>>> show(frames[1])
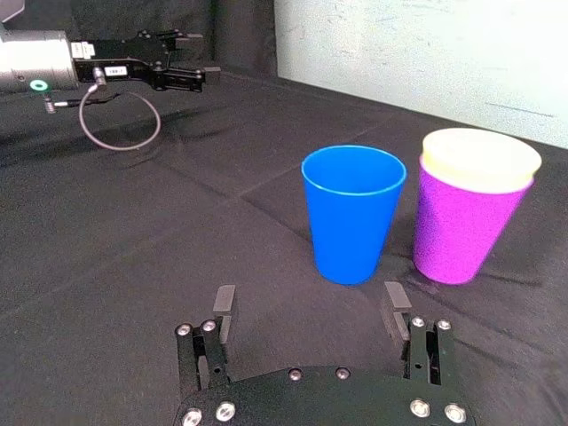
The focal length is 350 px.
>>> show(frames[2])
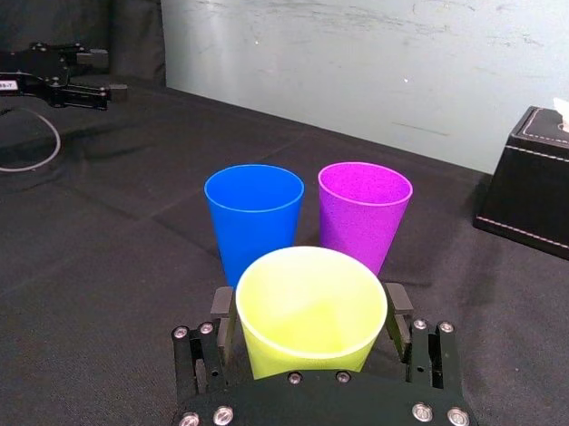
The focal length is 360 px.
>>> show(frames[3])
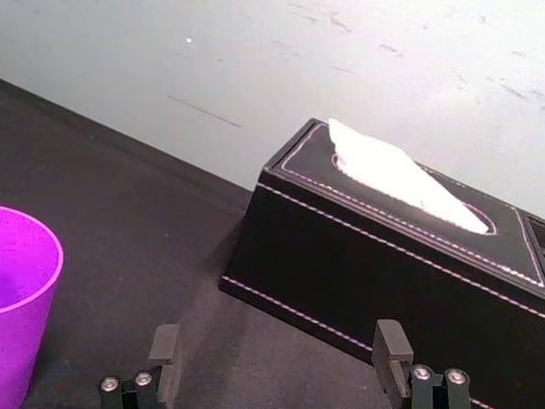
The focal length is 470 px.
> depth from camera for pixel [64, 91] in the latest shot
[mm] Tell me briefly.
About 761 mm from the camera.
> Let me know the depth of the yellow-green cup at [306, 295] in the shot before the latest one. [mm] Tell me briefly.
Its depth is about 189 mm.
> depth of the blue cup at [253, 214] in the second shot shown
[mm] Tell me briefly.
That's 205 mm.
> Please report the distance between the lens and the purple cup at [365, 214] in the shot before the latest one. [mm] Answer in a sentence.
The purple cup at [365, 214] in the shot before the latest one sits about 219 mm away.
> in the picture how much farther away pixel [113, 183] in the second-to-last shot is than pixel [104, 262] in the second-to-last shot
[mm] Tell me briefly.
110 mm behind.
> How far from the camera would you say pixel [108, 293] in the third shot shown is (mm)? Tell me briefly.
Close to 274 mm.
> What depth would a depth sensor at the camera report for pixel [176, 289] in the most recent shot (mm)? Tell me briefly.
Around 298 mm.
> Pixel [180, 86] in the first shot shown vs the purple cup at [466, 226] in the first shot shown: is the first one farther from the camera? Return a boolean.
true
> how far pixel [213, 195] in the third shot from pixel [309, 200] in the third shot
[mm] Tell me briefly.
Around 163 mm.
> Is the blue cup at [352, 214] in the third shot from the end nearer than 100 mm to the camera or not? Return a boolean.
false
